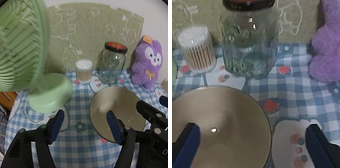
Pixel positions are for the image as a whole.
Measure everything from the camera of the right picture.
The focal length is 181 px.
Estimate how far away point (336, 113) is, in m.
0.248
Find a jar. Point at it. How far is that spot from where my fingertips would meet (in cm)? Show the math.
Where the fingertips would meet: at (253, 129), depth: about 12.9 cm
Jar: at (249, 34), depth: about 23.2 cm
Forward = object depth - fingertip depth = 23.2 - 12.9 = 10.3 cm
Right of the fingertips: about -0.4 cm
Down from the fingertips: about -9.6 cm
Distance = sqrt(forward^2 + right^2 + down^2) = sqrt(10.3^2 + (-0.4)^2 + (-9.6)^2) = 14.1 cm
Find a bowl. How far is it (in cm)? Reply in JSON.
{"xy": [221, 136], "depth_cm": 20.3}
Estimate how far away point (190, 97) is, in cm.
19.9
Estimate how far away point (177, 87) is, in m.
0.297
